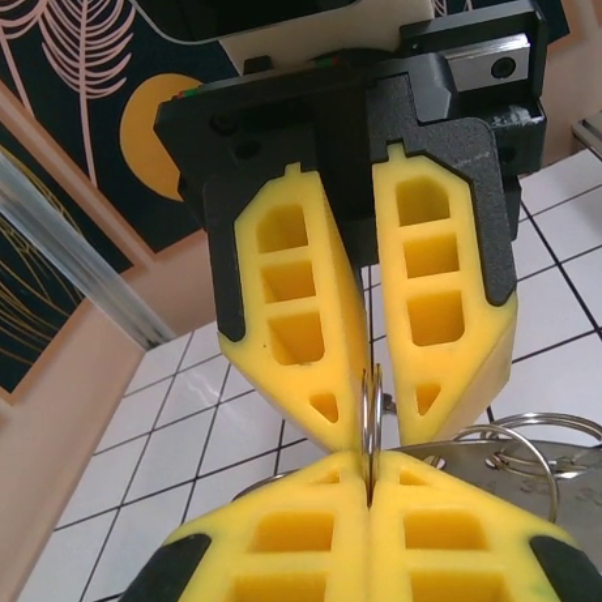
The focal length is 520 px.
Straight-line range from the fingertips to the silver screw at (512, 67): 11 cm.
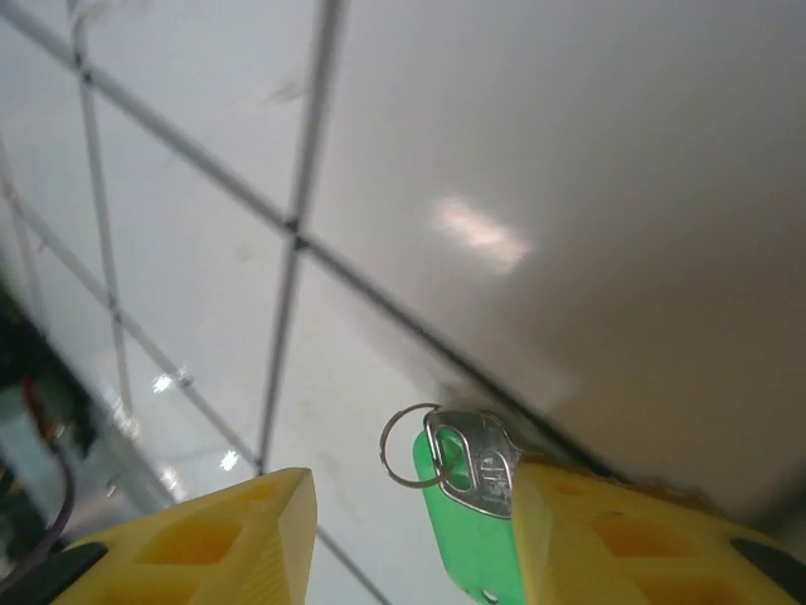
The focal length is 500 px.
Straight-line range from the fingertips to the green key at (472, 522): 2 cm.
